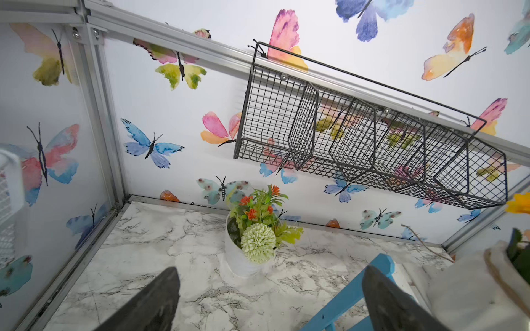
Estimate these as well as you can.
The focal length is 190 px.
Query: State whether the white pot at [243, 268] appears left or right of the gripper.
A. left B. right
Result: A. left
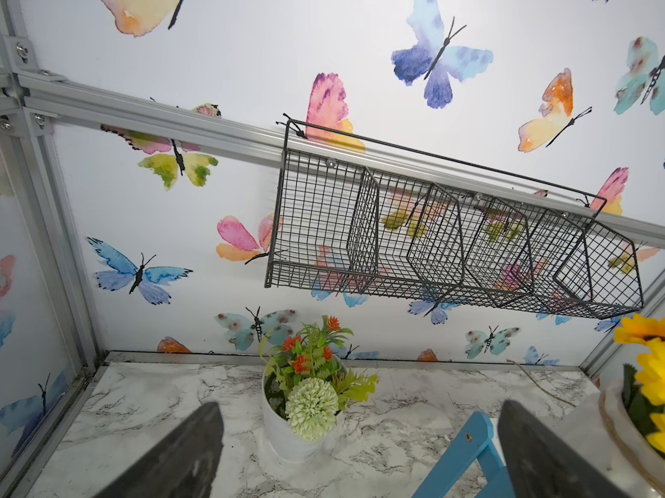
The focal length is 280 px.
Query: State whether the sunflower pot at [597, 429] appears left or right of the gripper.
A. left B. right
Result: B. right
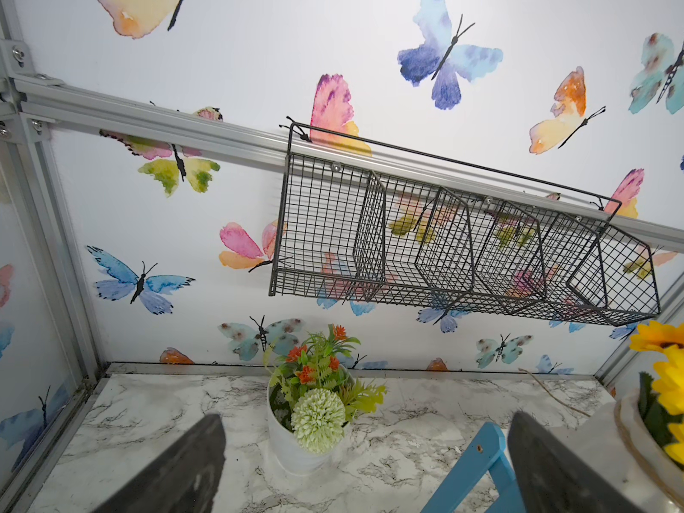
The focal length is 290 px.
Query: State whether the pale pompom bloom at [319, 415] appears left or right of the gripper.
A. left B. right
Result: A. left
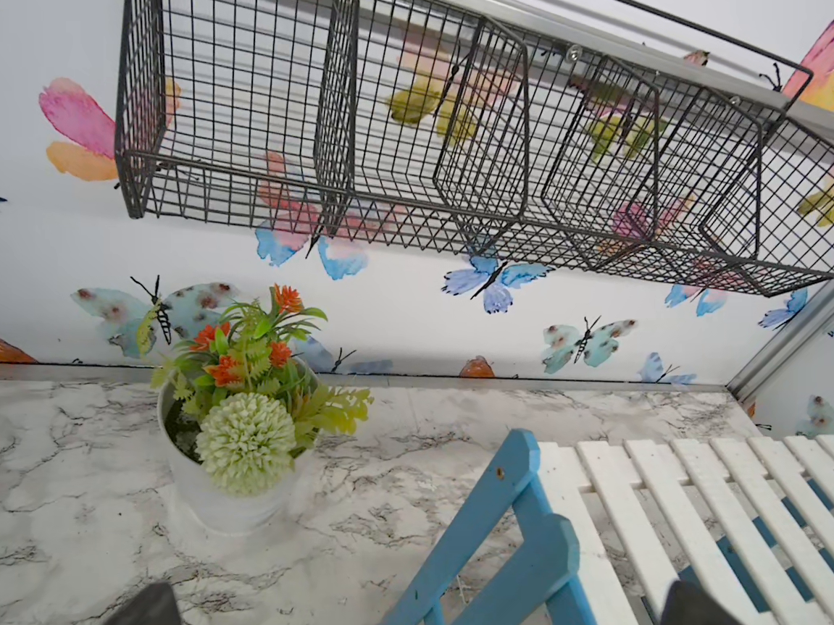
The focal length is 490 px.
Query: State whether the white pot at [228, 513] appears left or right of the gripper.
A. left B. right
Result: A. left
